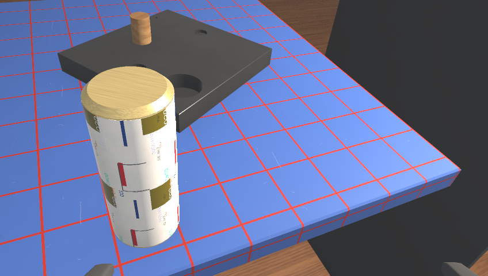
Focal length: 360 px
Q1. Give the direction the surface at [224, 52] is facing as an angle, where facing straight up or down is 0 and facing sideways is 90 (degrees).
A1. 0°.

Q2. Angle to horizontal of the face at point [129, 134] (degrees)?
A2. 90°.

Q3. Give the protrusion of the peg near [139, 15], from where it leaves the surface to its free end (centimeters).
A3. 3 cm.

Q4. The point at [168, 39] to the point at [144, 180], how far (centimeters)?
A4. 31 cm.

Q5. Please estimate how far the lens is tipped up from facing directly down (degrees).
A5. 49°.

